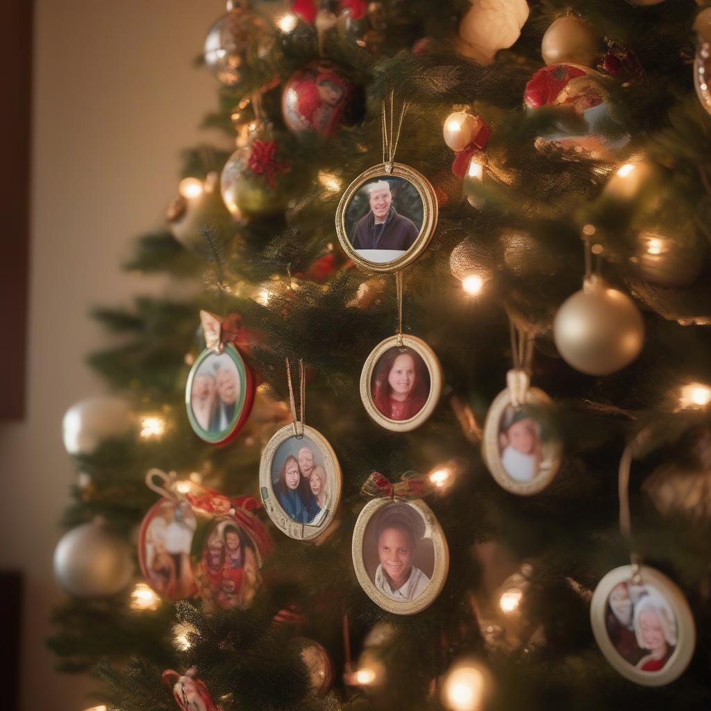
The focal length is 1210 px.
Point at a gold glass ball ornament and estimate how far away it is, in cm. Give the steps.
Location: (598, 329)
Opposite edges: (590, 276), (605, 375)
Span in pixels = sqrt((605 - 590)^2 + (375 - 276)^2) = 100 px
Real span ≈ 6.5 cm
Depth = focal length * real span / span in pixels = 1210 * 6.5 / 100 = 78.7 cm
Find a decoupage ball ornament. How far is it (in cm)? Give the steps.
Location: (580, 104)
Opposite edges: (542, 67), (612, 156)
Span in pixels = sqrt((612 - 542)^2 + (156 - 67)^2) = 113 px
Real span ≈ 7.8 cm
Depth = focal length * real span / span in pixels = 1210 * 7.8 / 113 = 83.5 cm
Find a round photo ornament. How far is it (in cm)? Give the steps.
Location: (641, 612)
Opposite edges: (626, 447), (654, 684)
Span in pixels = sqrt((654 - 626)^2 + (684 - 447)^2) = 239 px
Real span ≈ 15.8 cm
Depth = focal length * real span / span in pixels = 1210 * 15.8 / 239 = 80.0 cm
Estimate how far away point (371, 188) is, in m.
0.904
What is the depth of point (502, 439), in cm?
88.9
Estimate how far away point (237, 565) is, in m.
0.989
